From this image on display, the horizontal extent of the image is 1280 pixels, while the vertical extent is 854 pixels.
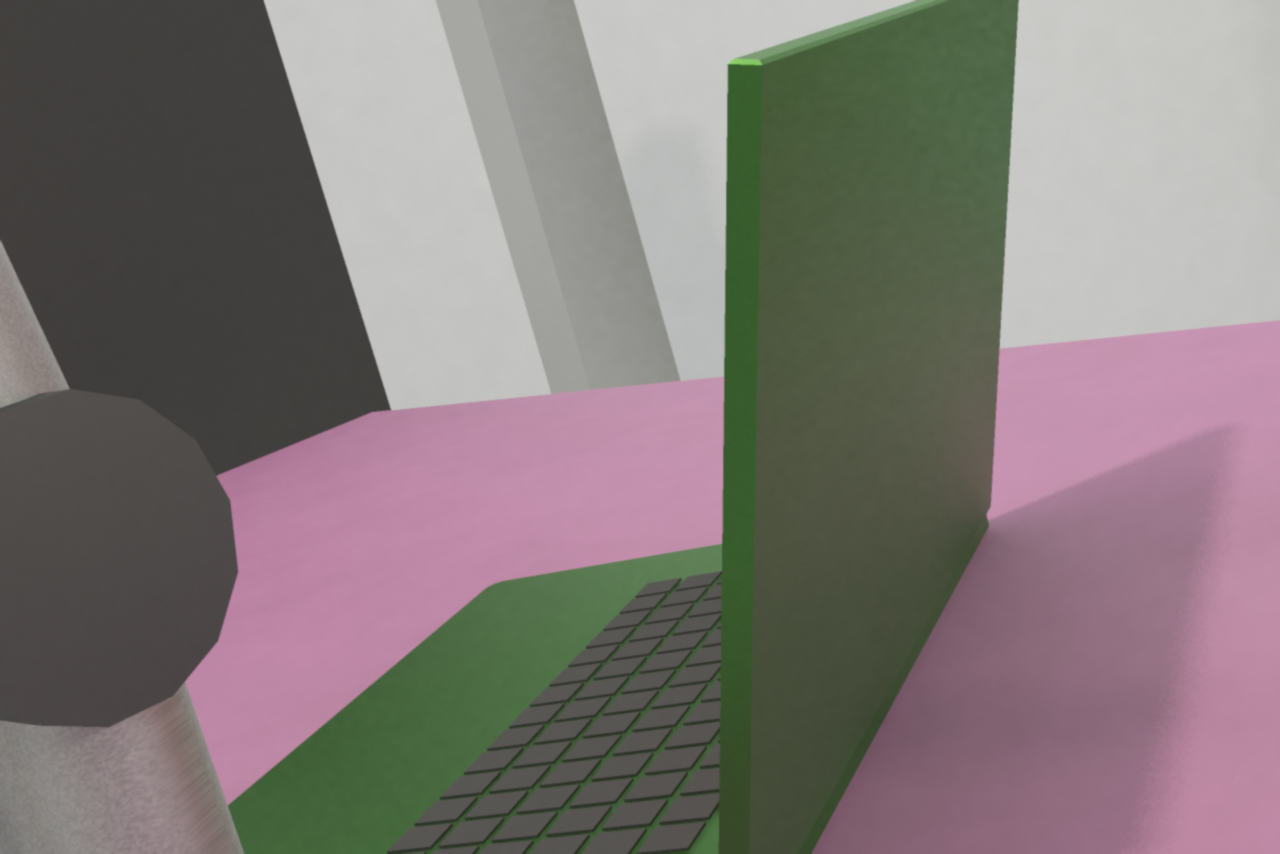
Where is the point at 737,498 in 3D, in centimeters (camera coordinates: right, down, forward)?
(2.3, 1.7, 44.3)

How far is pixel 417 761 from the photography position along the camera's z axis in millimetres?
670

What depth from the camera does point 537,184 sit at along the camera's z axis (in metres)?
2.240

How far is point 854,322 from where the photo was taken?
0.521 m

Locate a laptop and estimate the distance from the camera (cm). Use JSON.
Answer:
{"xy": [808, 513], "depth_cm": 49.2}

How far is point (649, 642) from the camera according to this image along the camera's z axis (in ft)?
2.386

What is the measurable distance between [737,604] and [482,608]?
0.413 metres

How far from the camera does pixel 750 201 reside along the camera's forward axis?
42.2cm

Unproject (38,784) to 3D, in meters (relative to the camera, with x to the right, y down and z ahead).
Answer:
(-0.130, 0.077, 0.403)

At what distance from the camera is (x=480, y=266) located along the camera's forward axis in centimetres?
359.1

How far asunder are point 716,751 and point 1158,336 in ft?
1.850

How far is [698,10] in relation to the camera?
3.370 m

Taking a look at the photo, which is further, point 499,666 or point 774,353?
point 499,666

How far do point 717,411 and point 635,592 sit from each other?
0.419 m

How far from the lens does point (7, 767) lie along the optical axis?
1.323 ft

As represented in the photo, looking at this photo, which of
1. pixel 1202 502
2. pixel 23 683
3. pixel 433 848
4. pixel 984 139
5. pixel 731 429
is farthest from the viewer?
pixel 1202 502

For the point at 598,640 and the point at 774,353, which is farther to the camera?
the point at 598,640

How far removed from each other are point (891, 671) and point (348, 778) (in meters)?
0.200
